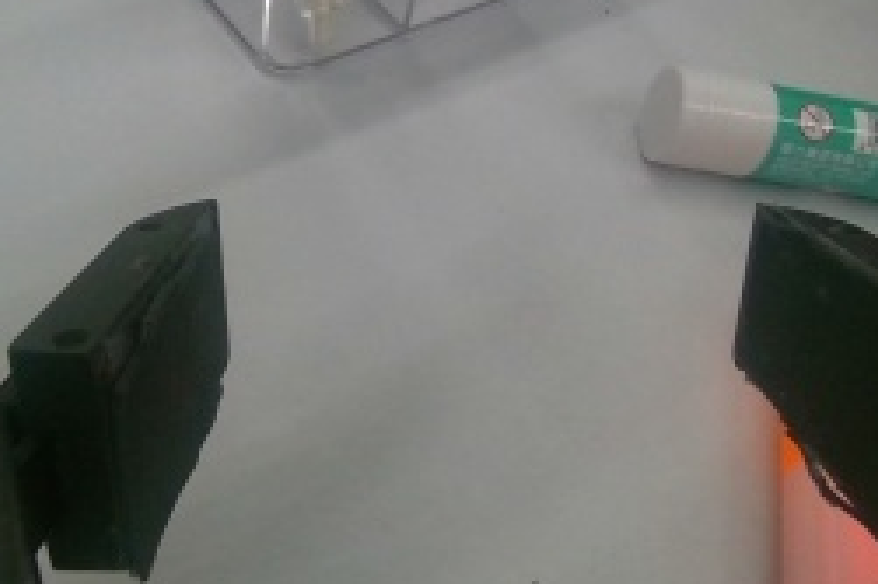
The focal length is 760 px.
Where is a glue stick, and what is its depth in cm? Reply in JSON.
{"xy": [729, 127], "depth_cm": 18.7}
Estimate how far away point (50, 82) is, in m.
0.183
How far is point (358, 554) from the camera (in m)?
0.132
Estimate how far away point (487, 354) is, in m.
0.160
